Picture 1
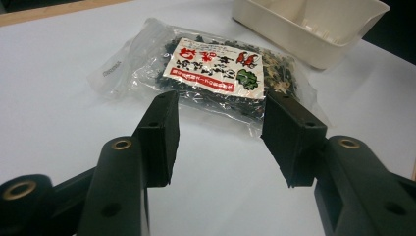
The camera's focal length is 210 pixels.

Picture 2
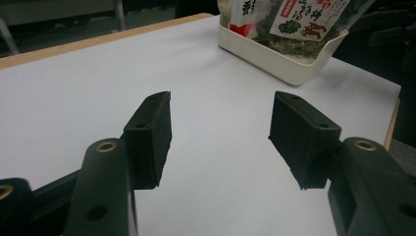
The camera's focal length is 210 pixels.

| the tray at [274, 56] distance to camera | 40 centimeters |
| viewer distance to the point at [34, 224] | 6 centimeters |
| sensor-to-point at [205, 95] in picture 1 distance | 24 centimeters |
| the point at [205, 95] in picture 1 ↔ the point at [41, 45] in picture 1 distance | 23 centimeters |
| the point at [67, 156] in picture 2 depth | 24 centimeters |
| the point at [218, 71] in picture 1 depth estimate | 27 centimeters |
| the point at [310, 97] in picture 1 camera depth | 29 centimeters |
